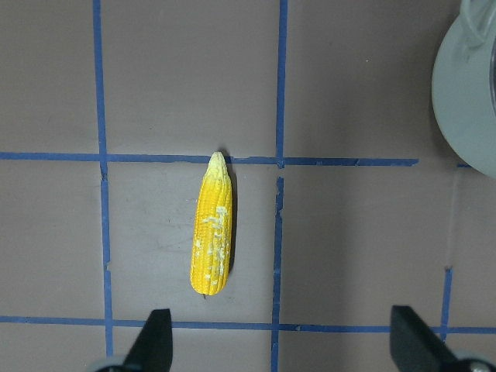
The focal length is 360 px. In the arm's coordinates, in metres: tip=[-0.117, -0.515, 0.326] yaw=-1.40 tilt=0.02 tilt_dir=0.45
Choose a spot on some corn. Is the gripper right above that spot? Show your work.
Corn: pixel (209, 271)
Where the gripper would land: (262, 207)
Gap right in the picture ≈ -0.070 m
Gap up in the picture ≈ -0.074 m
Picture right, in the arm's axes = (cos(yaw), sin(yaw)) = (cos(-1.40), sin(-1.40)) = (0.170, -0.985)
Picture up, in the arm's axes = (-sin(yaw), cos(yaw)) = (0.985, 0.170)
Move = gap right · picture right + gap up · picture up = -0.070 · (0.170, -0.985) + (-0.074) · (0.985, 0.170) = (-0.085, 0.056) m
Goal = tip + move = (-0.117, -0.515) + (-0.085, 0.056) = (-0.202, -0.459) m
Length of the move = √((-0.085)² + 0.056²) = 0.102 m
Lined up (within 0.02 m)? 0.102 ≥ 0.02, so no
